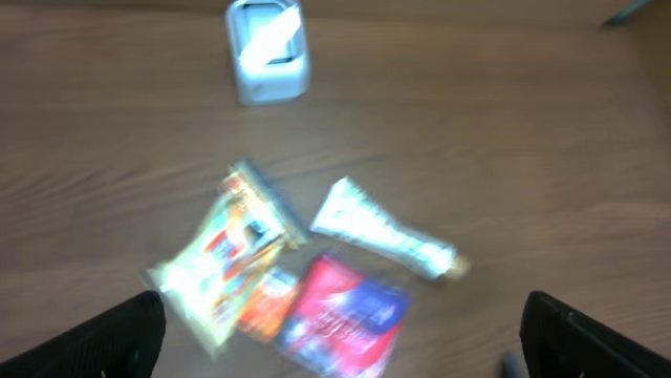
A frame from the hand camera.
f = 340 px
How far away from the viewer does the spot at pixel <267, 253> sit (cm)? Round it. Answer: approx. 44 cm
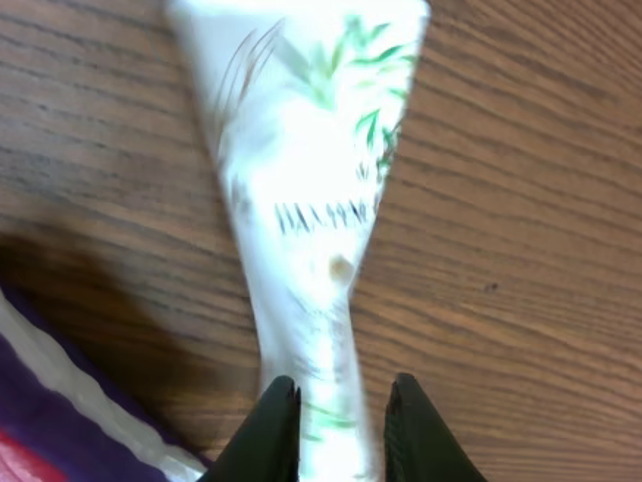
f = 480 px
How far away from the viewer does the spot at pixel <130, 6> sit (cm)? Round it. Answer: approx. 15 cm
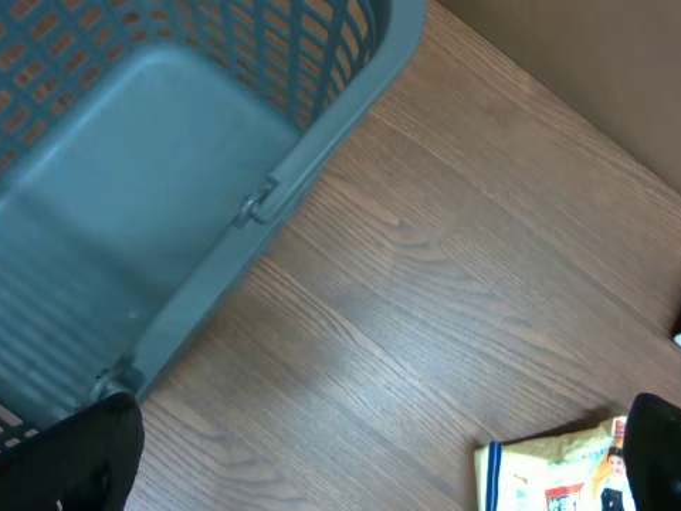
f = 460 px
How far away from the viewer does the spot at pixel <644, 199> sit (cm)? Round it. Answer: approx. 54 cm
